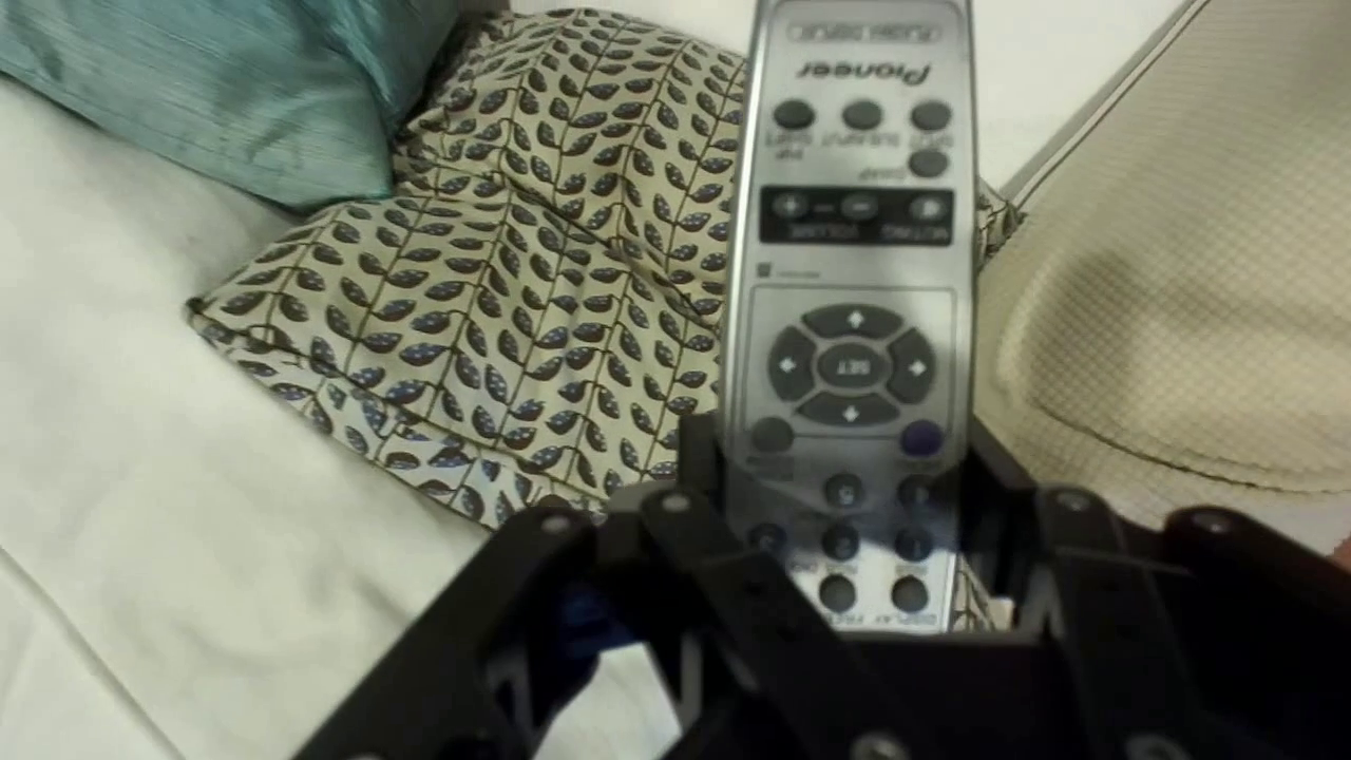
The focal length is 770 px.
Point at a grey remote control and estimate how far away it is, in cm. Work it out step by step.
Location: (858, 265)
Edges: (727, 307), (972, 319)
Apparent size = sqrt((972 - 727)^2 + (319 - 307)^2) = 245 px
Physical size ≈ 4.5 cm
Distance from the camera = focal length * physical size / apparent size = 770 * 4.5 / 245 = 14.1 cm
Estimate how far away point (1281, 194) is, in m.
0.41
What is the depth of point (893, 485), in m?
0.15
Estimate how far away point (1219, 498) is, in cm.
41.1
